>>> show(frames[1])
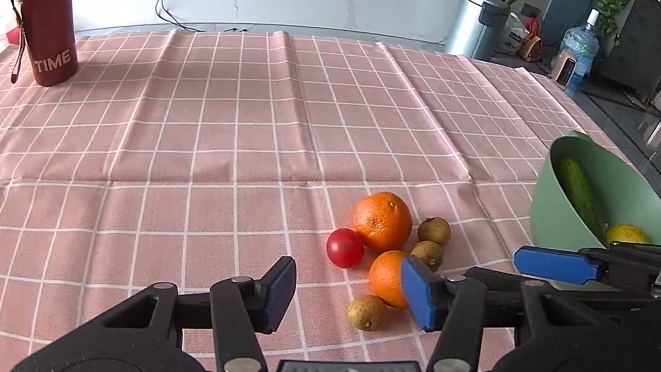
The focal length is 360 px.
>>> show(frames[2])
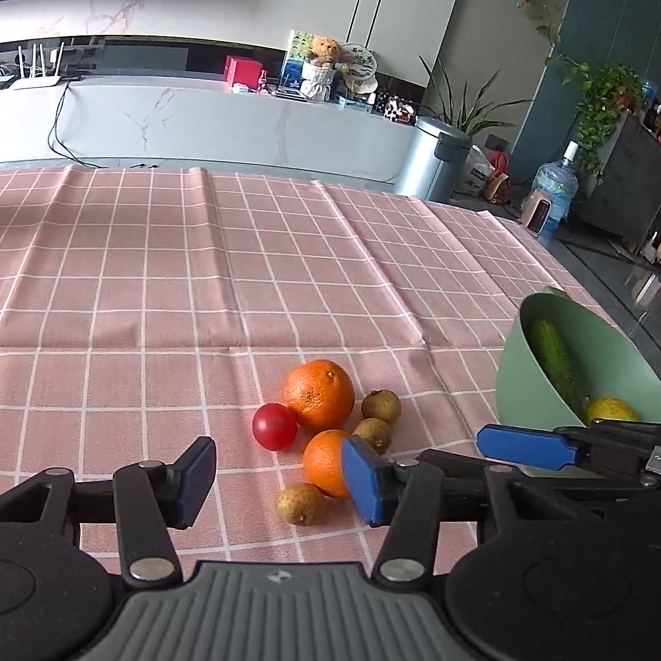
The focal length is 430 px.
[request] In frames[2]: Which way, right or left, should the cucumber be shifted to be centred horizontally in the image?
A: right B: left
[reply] B
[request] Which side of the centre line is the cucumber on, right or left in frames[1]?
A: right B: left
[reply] A
